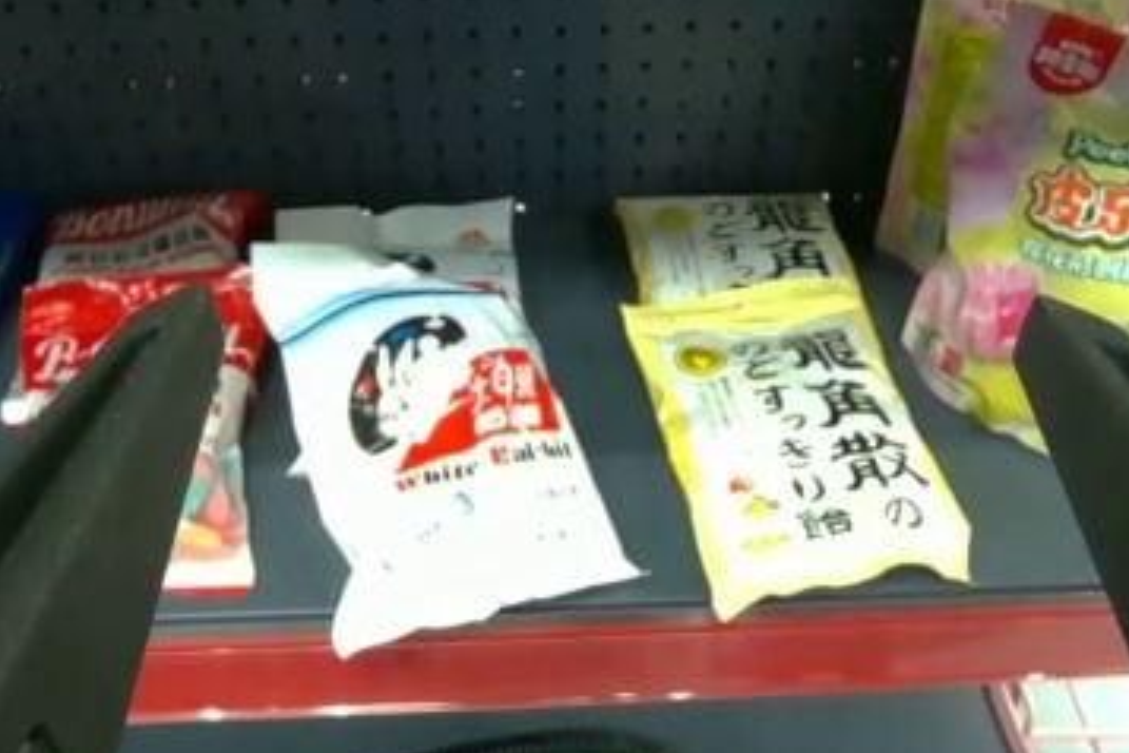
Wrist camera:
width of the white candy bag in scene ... 117 mm
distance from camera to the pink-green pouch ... 455 mm
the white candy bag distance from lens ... 472 mm
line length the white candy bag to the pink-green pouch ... 320 mm
